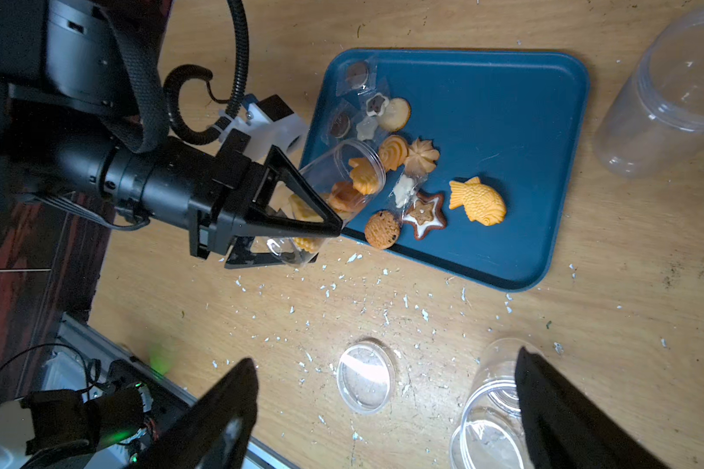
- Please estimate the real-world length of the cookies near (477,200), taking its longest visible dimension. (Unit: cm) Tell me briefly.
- The longest side of the cookies near (477,200) is approximately 6.1 centimeters.
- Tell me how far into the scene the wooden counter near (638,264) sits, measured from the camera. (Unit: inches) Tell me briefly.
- The range from the camera to the wooden counter near (638,264) is 9.6 inches.
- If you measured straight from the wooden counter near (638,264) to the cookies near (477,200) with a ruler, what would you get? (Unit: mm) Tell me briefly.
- Going straight from the wooden counter near (638,264) to the cookies near (477,200) covers 137 millimeters.
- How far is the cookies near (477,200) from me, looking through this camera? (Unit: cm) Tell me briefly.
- From the viewpoint of this photo, the cookies near (477,200) is 28.4 centimeters away.
